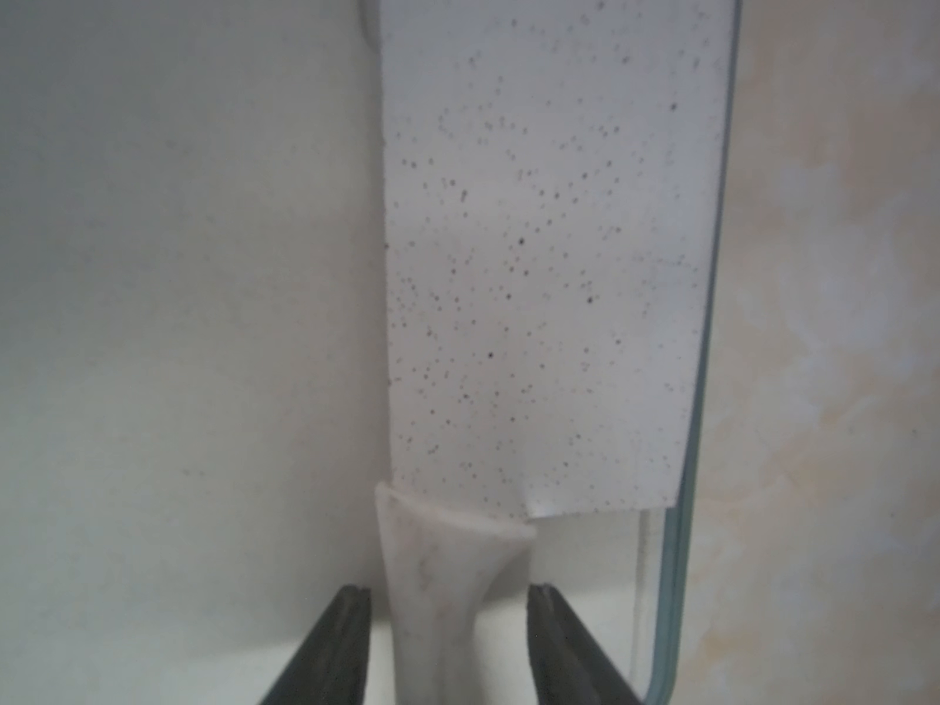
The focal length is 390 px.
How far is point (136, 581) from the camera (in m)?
0.088
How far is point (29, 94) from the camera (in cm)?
6.8
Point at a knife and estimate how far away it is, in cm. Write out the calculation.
Pixel: (542, 274)
Opposite edges: (388, 351), (698, 353)
Size in the image = √((698 − 388)² + (353 − 351)²) = 310 px
Actual size ≈ 7.2 cm
Depth = focal length × actual size ÷ size in the image = 390 × 7.2 ÷ 310 = 9.1 cm
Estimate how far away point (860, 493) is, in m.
0.112
